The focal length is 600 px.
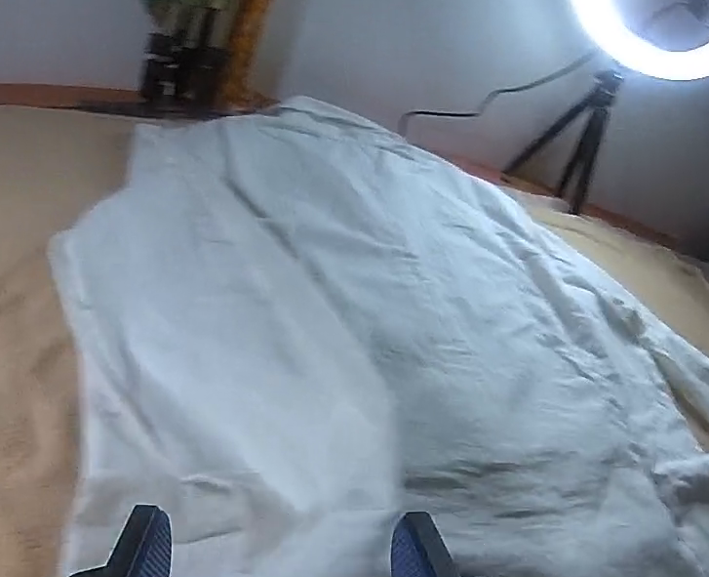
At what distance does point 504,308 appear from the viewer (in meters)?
0.445

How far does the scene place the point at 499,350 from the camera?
391 millimetres

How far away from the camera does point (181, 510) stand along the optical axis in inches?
8.54

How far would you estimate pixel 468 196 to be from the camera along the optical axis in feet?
1.958

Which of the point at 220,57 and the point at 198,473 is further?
the point at 220,57

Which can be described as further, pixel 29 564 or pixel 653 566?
pixel 653 566

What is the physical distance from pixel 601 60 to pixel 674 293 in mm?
307

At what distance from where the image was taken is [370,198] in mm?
484

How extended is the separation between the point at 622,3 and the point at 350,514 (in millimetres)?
663

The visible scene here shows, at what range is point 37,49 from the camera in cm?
50.0

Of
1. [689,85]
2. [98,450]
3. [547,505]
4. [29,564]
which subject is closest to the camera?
[29,564]

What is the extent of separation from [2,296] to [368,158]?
37.0 cm

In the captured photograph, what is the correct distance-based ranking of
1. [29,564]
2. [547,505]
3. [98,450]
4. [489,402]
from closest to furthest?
[29,564], [98,450], [547,505], [489,402]

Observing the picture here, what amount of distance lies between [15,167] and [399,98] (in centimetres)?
44.1

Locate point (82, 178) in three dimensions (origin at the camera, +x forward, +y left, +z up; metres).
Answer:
(0.383, 0.186, 0.081)

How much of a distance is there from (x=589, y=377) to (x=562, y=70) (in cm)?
46.4

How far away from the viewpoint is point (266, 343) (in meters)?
0.306

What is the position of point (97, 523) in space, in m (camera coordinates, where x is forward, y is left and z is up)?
(0.195, 0.095, -0.087)

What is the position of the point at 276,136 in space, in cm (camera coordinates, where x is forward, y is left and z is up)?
(51.5, 6.6, 13.5)

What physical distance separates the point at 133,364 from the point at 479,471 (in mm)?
178

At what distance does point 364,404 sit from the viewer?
29.7cm

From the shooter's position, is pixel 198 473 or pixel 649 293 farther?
pixel 649 293

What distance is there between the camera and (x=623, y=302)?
50.3 centimetres
